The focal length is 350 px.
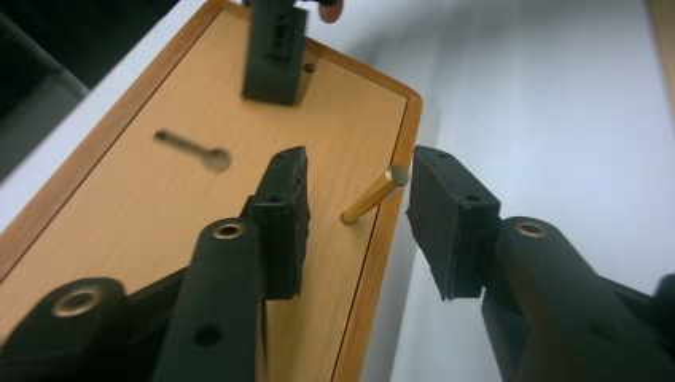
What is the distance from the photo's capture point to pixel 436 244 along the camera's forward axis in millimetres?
90

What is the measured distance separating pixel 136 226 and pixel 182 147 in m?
0.041

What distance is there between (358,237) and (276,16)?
10.3cm

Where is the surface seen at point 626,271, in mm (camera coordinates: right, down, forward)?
(105, 29, 125)

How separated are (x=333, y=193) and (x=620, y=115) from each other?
14.2cm

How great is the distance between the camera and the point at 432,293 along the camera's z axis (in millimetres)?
143

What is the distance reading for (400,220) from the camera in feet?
0.554

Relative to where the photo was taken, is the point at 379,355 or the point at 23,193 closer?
the point at 379,355

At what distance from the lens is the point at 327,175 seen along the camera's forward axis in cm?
15.7

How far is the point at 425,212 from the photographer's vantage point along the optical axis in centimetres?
9.7

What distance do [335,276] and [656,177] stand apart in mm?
138

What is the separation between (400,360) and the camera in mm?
132

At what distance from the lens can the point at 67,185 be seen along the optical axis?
109 millimetres

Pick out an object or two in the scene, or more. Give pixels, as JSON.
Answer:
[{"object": "thin brass pin", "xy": [374, 194]}]

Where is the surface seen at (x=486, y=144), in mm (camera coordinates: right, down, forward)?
(77, -25, 179)

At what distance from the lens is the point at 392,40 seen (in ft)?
0.874

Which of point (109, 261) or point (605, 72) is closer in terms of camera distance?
point (109, 261)
